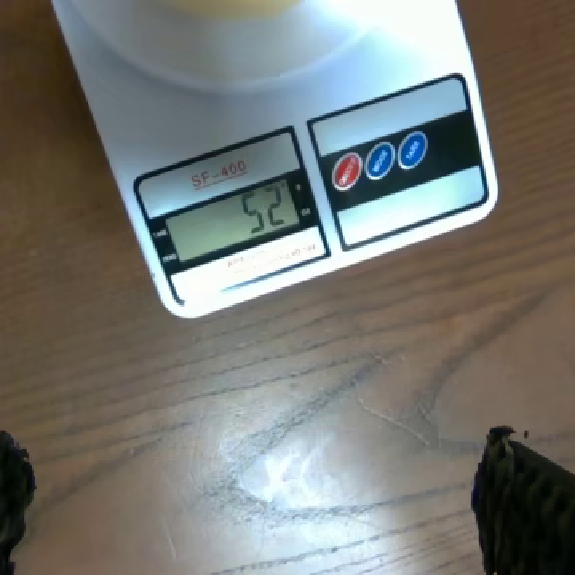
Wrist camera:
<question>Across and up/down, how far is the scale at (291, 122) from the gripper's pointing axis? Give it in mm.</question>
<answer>right by 14 millimetres / up by 41 millimetres</answer>
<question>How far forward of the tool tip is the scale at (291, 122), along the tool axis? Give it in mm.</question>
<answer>142 millimetres</answer>
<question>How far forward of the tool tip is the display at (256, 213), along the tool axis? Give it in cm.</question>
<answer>13.2 centimetres</answer>
